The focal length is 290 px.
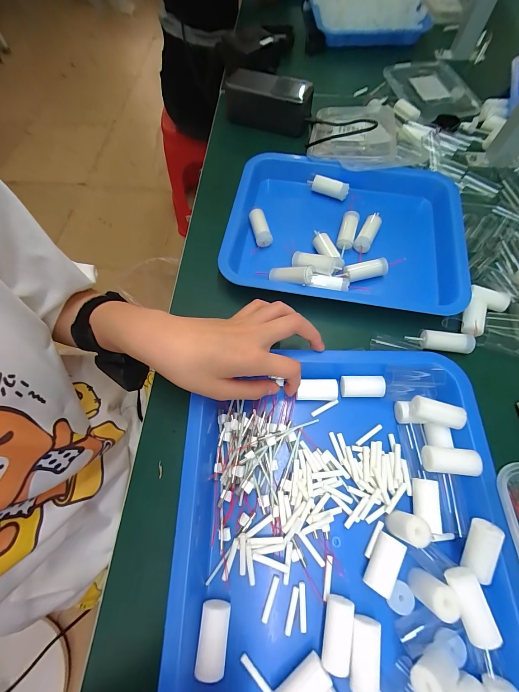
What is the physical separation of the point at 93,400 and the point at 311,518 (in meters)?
0.314

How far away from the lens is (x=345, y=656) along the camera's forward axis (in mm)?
207

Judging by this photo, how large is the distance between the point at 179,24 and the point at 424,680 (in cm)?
112.4

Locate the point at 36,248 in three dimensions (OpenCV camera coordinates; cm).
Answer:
(-18.7, -8.2, 24.1)

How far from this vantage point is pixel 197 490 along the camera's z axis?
0.851ft

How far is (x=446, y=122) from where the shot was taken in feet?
1.517

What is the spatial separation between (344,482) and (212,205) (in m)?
0.692

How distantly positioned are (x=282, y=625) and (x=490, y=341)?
1.106 ft

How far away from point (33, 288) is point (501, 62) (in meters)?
0.853

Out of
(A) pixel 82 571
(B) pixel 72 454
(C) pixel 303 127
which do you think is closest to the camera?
(B) pixel 72 454

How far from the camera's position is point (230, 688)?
0.210 m

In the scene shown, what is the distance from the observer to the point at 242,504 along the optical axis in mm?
254

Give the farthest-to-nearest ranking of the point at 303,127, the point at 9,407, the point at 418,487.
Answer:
the point at 303,127 > the point at 418,487 > the point at 9,407

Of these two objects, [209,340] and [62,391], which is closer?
[209,340]

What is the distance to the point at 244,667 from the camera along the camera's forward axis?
0.704 ft

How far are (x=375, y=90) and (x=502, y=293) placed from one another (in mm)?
415

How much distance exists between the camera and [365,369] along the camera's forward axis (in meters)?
0.288

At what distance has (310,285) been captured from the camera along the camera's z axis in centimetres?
31.9

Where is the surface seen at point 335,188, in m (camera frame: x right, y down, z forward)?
(0.105, -0.218, 0.399)

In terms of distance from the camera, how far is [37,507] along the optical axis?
28.9 cm

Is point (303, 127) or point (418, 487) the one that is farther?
point (303, 127)

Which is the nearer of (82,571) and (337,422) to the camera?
(337,422)

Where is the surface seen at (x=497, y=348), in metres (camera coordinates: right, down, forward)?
(0.260, 0.003, 0.314)
